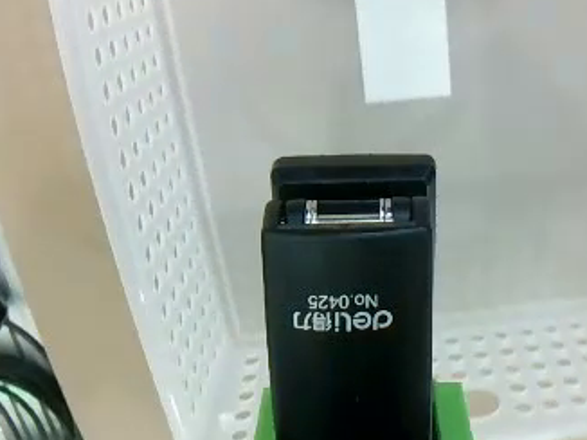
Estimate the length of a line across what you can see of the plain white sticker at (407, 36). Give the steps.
Real span: about 3.5 cm
Endpoints: (358, 41), (446, 33)
Span in the image = sqrt((446 - 358)^2 + (41 - 33)^2) = 88 px
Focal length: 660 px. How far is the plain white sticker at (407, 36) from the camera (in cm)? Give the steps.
Depth = focal length * real span / span in the image = 660 * 3.5 / 88 = 26.2 cm
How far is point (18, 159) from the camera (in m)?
0.275
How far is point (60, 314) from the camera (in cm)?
31.1
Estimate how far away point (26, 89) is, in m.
0.260
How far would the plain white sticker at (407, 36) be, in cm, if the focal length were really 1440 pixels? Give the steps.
Depth = focal length * real span / span in the image = 1440 * 3.5 / 88 = 57.3 cm
